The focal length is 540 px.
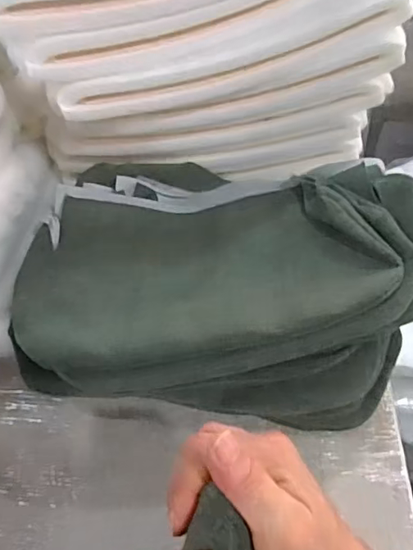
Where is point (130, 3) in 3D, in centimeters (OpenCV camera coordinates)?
(-8.1, -29.1, 58.5)

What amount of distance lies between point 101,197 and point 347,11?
39.2cm

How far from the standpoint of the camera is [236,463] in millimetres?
291

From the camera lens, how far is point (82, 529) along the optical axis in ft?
2.08

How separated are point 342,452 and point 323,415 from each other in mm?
57

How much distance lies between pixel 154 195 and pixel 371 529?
1.665ft

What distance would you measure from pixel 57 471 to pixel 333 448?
1.116 ft

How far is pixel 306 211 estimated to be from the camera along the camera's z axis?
2.284ft

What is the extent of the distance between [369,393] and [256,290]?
0.634 feet

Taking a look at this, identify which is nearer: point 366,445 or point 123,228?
point 366,445

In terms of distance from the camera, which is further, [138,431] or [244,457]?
[138,431]

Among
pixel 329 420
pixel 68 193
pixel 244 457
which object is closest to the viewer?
pixel 244 457

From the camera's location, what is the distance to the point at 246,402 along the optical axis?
2.137 feet

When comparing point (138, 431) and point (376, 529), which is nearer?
point (376, 529)

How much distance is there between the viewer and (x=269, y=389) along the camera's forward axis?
64.4 centimetres

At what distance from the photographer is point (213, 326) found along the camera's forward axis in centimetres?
59.1

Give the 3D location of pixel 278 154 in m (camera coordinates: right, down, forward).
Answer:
(0.111, -0.184, 0.822)

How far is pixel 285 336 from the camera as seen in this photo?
1.906 ft

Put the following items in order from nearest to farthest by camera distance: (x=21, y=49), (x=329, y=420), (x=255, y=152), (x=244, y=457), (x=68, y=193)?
1. (x=244, y=457)
2. (x=21, y=49)
3. (x=329, y=420)
4. (x=68, y=193)
5. (x=255, y=152)

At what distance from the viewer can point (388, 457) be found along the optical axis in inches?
25.58

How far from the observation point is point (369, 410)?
0.66 m

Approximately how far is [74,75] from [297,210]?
316 millimetres

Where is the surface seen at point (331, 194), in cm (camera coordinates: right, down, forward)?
(15.5, -9.9, 66.2)
